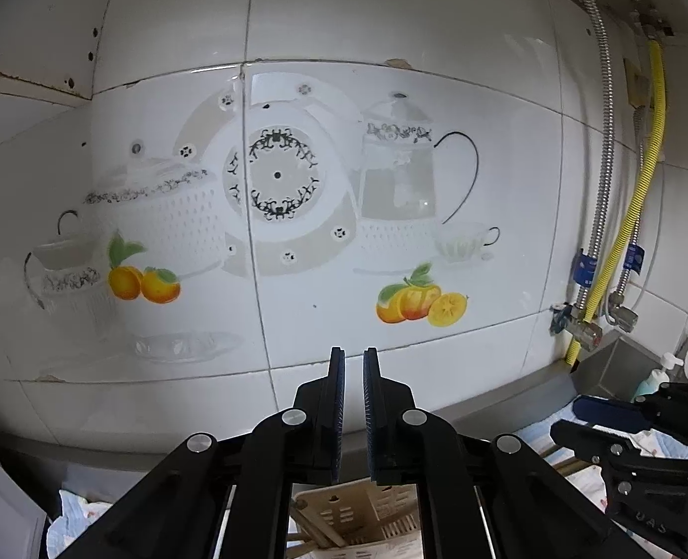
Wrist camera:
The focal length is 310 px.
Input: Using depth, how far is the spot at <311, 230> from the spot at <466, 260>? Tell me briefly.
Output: Straight line: 0.151 metres.
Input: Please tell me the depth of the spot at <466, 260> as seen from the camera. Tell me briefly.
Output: Looks like 0.276 metres.
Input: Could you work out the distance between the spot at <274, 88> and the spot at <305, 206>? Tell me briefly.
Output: ~0.091 metres
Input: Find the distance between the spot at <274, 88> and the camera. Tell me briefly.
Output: Somewhere near 0.182 metres.
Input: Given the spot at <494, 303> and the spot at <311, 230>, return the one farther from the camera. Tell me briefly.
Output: the spot at <494, 303>
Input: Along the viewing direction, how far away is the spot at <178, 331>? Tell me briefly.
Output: 0.226 metres.
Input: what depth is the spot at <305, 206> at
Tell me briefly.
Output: It's about 0.220 metres away.
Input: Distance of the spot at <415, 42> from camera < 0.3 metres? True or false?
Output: True.
